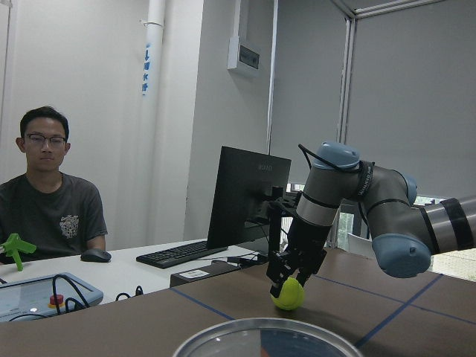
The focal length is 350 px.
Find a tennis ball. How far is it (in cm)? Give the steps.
Position in the image: (291, 297)
Edges: (279, 307), (300, 285)
Size in the image = √((300 − 279)² + (307 − 285)²) = 30 px
Actual size ≈ 6.3 cm
Depth = focal length × actual size ÷ size in the image = 350 × 6.3 ÷ 30 = 73.5 cm
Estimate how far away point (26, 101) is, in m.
2.147
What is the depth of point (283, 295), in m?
0.696
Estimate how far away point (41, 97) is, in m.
2.209
